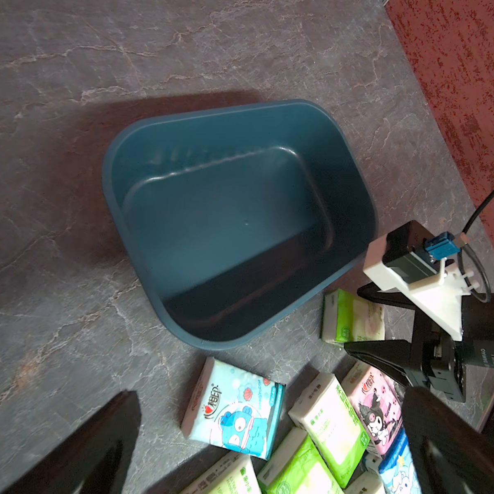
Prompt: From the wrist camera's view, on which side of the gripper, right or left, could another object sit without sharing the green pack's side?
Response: left

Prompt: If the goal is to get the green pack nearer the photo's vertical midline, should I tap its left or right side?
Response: right

